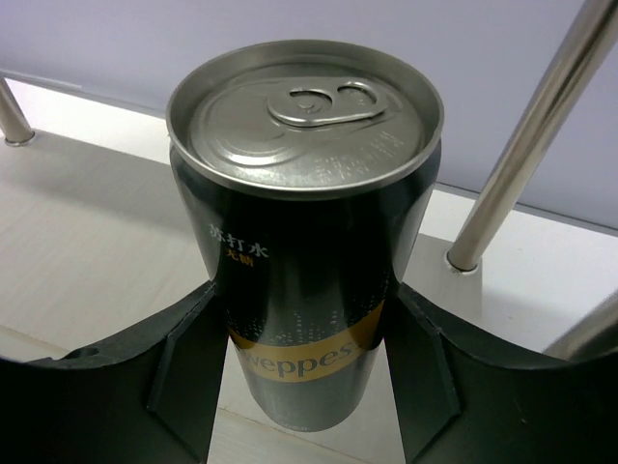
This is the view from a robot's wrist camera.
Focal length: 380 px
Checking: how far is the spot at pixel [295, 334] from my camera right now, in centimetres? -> 8.9 centimetres
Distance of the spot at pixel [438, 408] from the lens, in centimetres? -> 8.1 centimetres
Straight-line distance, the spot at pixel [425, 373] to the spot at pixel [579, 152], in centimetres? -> 46.3 centimetres
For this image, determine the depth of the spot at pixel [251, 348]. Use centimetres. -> 10.4 centimetres
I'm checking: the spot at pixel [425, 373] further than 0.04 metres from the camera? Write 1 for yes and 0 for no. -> 1
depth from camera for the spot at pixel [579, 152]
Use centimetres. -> 43.3 centimetres
